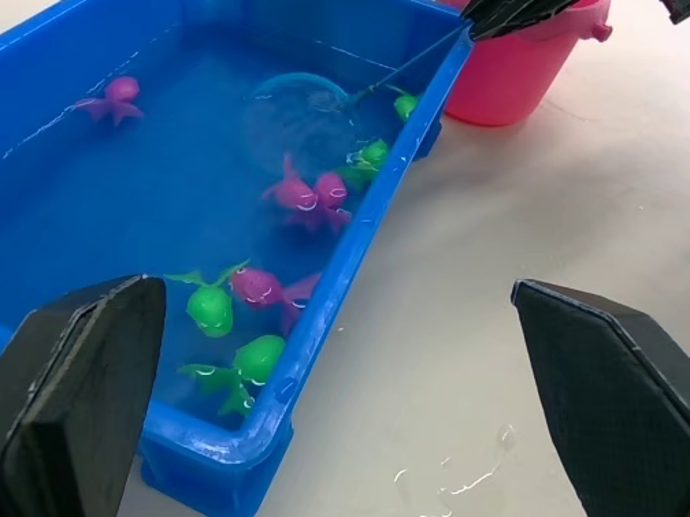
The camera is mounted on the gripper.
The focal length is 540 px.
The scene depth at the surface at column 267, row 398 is 155 millimeters.
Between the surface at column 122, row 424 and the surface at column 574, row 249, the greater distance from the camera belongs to the surface at column 574, row 249.
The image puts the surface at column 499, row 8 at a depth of 295 millimeters.
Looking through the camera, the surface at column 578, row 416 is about 82 millimeters away.
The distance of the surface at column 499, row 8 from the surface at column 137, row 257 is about 232 millimeters.
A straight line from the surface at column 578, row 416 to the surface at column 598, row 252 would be 291 millimeters long.
